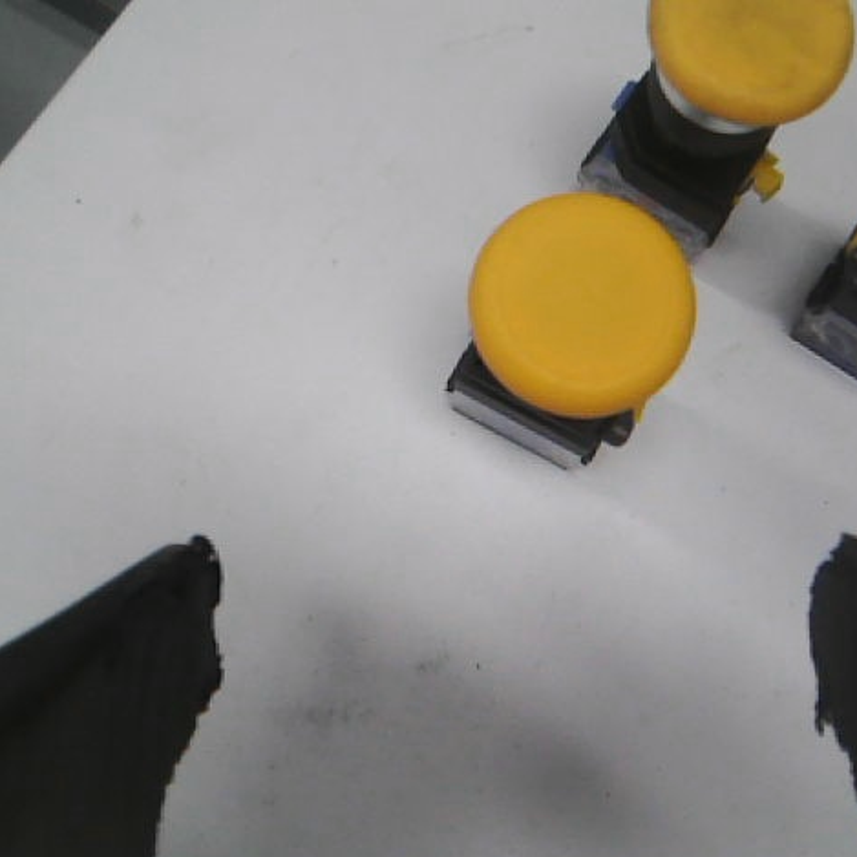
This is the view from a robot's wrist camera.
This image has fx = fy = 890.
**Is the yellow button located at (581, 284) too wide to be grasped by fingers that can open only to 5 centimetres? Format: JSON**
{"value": false}

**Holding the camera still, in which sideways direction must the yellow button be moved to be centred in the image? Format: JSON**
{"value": "left"}

